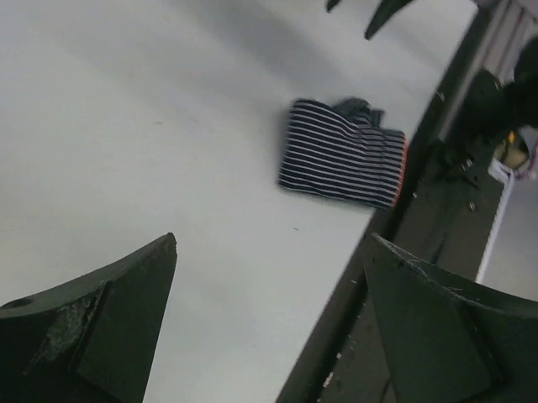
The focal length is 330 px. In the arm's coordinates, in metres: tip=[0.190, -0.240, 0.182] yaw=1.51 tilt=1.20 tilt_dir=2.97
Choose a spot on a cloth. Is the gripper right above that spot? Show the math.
Cloth: pixel (340, 157)
Spot straight below the gripper: (218, 276)
Offset right in the image ~ 0.122 m
Offset up in the image ~ 0.126 m
Image right, in the arm's axes = (cos(yaw), sin(yaw)) = (cos(1.51), sin(1.51)) = (0.061, 0.998)
Image up, in the arm's axes = (-sin(yaw), cos(yaw)) = (-0.998, 0.061)
Move = offset right * image right + offset up * image up = 0.122 * (0.061, 0.998) + 0.126 * (-0.998, 0.061) = (-0.118, 0.129) m
New position = tip + move = (0.190, -0.240) + (-0.118, 0.129) = (0.072, -0.111) m
Length of the move = sqrt((-0.118)**2 + 0.129**2) = 0.175 m
Lined up (within 0.02 m)? 0.175 >= 0.02, so no
